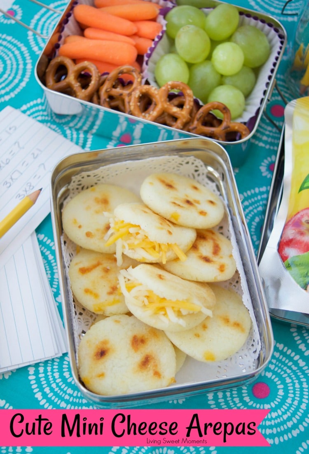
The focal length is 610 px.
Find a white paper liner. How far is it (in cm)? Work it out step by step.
Pixel: (237, 283)
Opposite edges: (117, 164), (232, 375)
Span in the image = sqrt((232 - 117)^2 + (375 - 164)^2) = 240 px
Real span: about 14.5 cm
Distance = focal length * real span / span in the image = 610 * 14.5 / 240 = 36.9 cm
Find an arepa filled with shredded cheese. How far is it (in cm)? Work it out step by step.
Pixel: (165, 298)
Opposite edges: (120, 281), (211, 314)
Span in the image = sqrt((211 - 120)^2 + (314 - 281)^2) = 97 px
Real span: about 5.2 cm
Distance = focal length * real span / span in the image = 610 * 5.2 / 97 = 32.7 cm
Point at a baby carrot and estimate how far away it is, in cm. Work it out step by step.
Pixel: (101, 51)
Opposite edges: (59, 47), (137, 54)
Span in the image = sqrt((137 - 59)^2 + (54 - 47)^2) = 78 px
Real span: about 5.7 cm
Distance = focal length * real span / span in the image = 610 * 5.7 / 78 = 44.6 cm
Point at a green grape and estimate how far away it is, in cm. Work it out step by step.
Pixel: (203, 79)
Opposite edges: (202, 101), (205, 60)
Span in the image = sqrt((205 - 202)^2 + (101 - 60)^2) = 41 px
Real span: about 3.1 cm
Distance = focal length * real span / span in the image = 610 * 3.1 / 41 = 46.1 cm
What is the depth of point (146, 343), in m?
0.340
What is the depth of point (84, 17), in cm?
46.0
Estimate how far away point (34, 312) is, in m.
0.377
